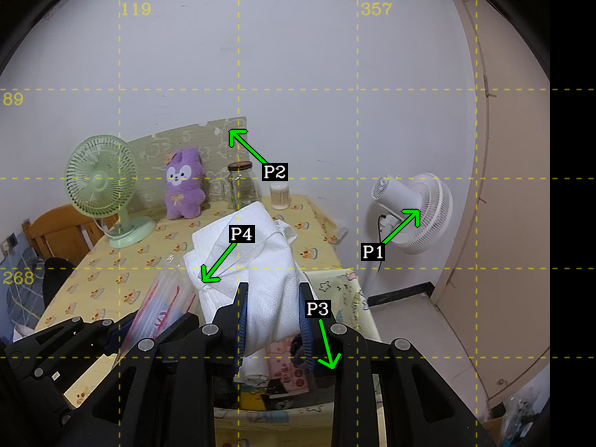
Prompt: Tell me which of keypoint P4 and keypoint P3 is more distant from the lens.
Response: Comparing keypoint P4 with keypoint P3, the object at greater depth is keypoint P4.

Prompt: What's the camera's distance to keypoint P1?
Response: From the lens, keypoint P1 is about 55.5 centimetres away.

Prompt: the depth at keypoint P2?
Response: From the lens, keypoint P2 is about 60.7 centimetres away.

